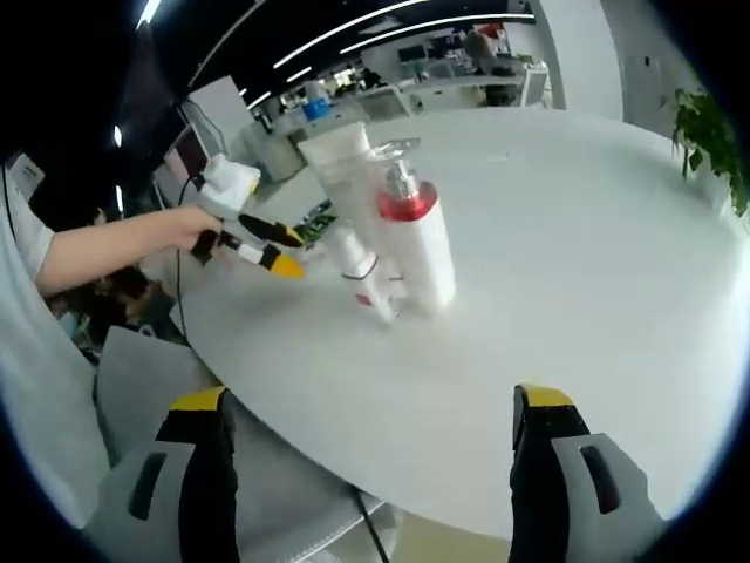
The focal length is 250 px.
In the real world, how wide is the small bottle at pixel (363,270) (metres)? It's about 0.031 meters across.
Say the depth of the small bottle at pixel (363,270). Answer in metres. It's about 0.198 meters away.
